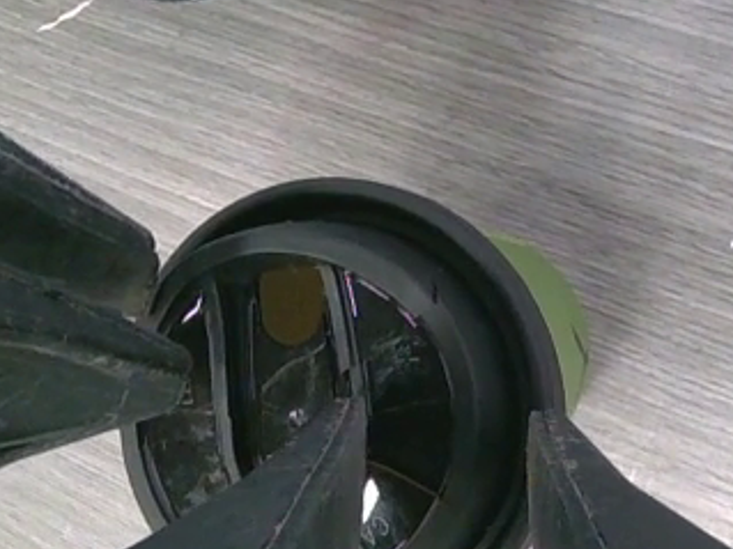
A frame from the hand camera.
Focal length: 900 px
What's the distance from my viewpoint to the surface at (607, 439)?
26.0 centimeters
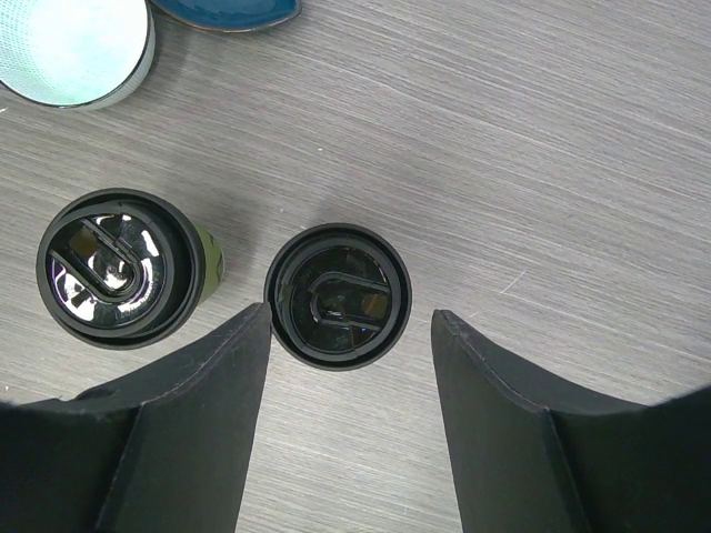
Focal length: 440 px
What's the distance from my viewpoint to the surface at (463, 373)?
10.5 centimeters
